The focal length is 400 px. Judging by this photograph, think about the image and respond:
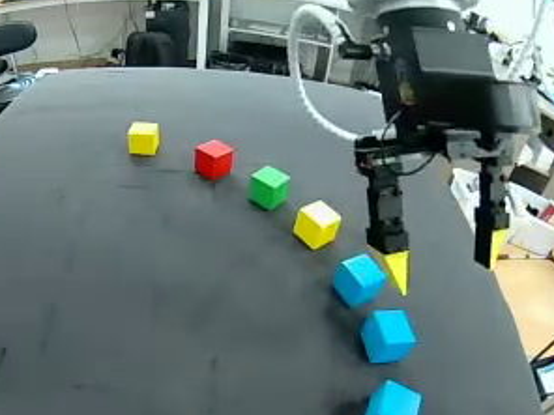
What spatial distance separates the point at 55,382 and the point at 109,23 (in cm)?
305.3

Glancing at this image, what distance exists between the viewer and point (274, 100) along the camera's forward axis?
0.655 metres

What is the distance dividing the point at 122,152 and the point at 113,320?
251 millimetres

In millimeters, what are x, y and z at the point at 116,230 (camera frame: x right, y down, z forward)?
(-150, 19, 351)

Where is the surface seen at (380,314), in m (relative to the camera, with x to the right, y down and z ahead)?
(0.085, 0.079, 0.298)

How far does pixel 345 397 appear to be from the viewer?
26.7 centimetres

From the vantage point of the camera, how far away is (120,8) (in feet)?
8.399

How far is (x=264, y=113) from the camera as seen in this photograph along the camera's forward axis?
1.991 feet

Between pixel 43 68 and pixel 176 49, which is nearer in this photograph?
pixel 176 49

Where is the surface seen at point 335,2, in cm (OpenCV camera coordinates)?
(46.2, -136.3, 234.7)

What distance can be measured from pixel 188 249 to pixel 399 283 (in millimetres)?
187

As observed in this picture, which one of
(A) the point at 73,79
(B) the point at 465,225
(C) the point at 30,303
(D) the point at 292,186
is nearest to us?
(C) the point at 30,303

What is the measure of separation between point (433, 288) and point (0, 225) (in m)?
0.448

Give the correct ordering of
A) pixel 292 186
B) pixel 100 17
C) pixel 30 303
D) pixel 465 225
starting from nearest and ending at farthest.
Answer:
1. pixel 30 303
2. pixel 292 186
3. pixel 465 225
4. pixel 100 17

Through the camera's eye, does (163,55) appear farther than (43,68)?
No

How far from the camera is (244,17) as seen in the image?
2.703 meters

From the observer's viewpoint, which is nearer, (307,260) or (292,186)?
(307,260)

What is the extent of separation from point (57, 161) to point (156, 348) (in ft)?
0.959

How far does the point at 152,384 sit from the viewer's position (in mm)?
241

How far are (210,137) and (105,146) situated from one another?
13.6 centimetres

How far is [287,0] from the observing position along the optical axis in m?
2.652

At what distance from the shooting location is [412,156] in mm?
253

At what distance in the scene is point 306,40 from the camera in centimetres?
252.4
